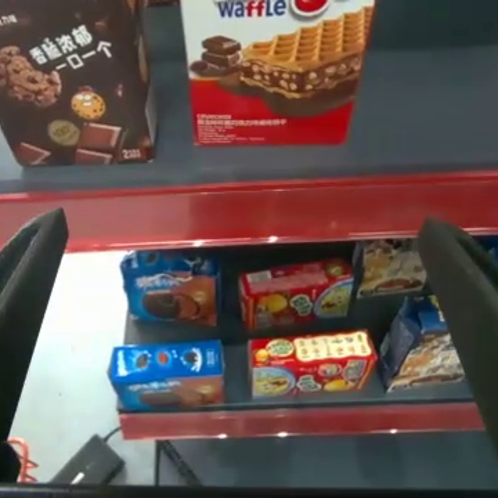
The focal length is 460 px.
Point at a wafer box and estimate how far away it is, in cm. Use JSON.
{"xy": [275, 49], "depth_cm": 22.4}
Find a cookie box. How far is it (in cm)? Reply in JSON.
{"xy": [168, 375], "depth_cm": 51.1}
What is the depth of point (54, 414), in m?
1.001
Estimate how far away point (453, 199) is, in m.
0.266
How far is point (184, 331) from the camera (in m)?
0.611
